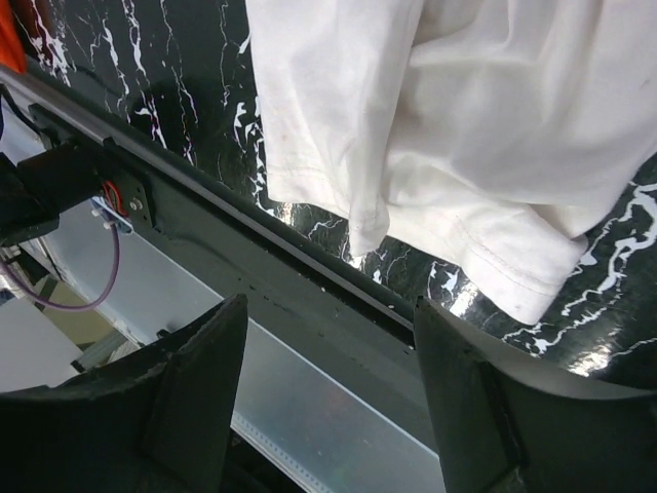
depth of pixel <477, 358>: 8.7 cm
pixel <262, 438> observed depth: 69.5 cm
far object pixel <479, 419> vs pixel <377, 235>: Pixel <377, 235>
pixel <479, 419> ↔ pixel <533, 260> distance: 12.2 cm
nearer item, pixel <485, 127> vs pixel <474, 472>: Pixel <474, 472>
